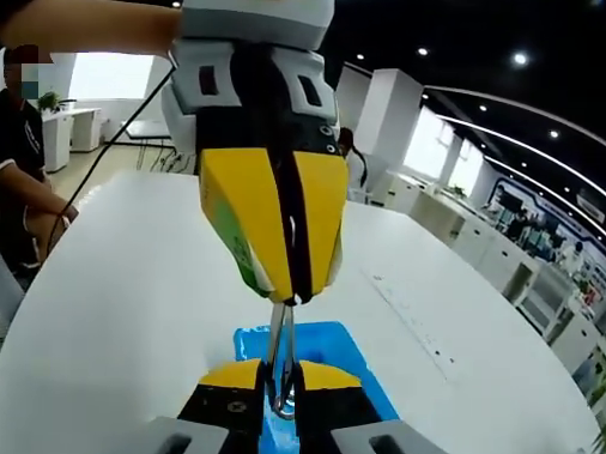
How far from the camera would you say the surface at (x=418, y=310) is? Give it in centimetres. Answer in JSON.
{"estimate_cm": 42.8}
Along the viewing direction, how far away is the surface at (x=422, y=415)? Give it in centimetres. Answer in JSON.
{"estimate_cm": 21.7}
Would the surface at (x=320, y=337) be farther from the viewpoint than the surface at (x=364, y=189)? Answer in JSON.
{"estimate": false}
